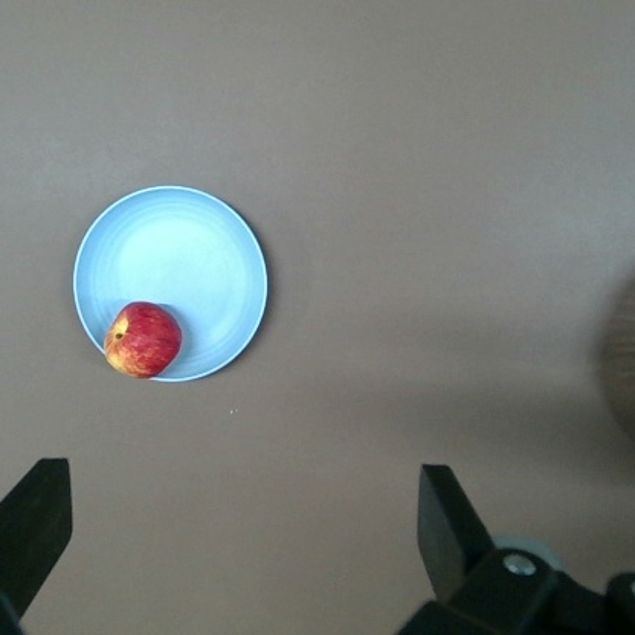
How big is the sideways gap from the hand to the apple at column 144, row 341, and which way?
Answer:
left by 12.3 cm
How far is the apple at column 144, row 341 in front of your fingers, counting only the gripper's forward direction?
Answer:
40.1 cm
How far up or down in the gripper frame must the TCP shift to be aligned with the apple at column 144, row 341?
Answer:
down by 3.6 cm
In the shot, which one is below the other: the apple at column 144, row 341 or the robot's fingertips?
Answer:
the robot's fingertips
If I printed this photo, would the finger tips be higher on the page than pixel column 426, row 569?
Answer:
yes
